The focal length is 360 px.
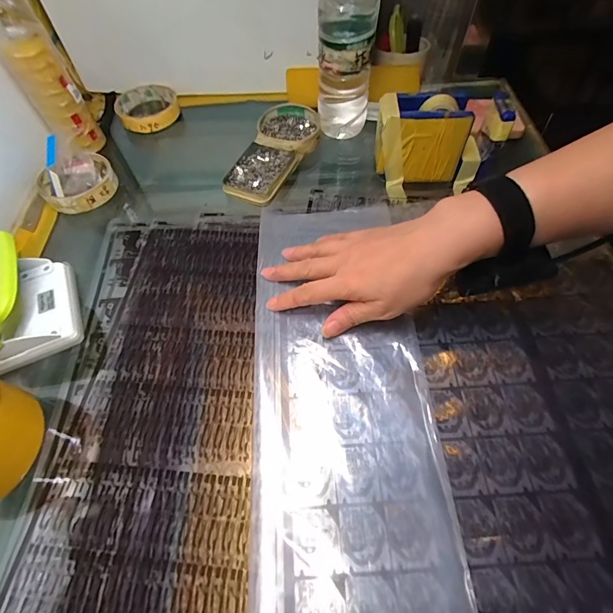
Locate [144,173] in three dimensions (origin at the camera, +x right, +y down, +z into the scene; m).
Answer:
(-0.310, -0.256, 0.682)

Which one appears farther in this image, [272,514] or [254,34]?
[254,34]

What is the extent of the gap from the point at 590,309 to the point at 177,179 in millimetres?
673

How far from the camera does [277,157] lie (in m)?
0.446

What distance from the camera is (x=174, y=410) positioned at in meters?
0.291

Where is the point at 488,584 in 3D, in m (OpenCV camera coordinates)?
(0.115, 0.177, 0.226)

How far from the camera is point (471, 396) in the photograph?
288 millimetres

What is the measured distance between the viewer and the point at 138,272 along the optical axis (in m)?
0.365

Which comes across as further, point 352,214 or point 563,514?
point 352,214

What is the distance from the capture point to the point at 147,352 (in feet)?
1.049

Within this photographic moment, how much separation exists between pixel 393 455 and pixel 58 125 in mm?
521

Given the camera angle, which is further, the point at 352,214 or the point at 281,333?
the point at 352,214

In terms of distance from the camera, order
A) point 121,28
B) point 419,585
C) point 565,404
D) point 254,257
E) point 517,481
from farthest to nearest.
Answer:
1. point 121,28
2. point 254,257
3. point 565,404
4. point 517,481
5. point 419,585

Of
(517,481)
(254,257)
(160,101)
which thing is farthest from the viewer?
(160,101)

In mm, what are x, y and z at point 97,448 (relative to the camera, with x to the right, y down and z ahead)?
(-164, 111, 278)

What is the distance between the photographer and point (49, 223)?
16.33 inches

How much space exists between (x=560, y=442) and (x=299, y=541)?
0.675ft

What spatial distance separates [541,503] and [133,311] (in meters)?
0.369

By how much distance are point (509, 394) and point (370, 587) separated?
17.4cm

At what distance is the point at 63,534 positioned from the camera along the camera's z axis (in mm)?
250

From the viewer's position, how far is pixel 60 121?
430 millimetres

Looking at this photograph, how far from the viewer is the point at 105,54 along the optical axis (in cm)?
49.8

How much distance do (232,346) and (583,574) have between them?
0.293 m
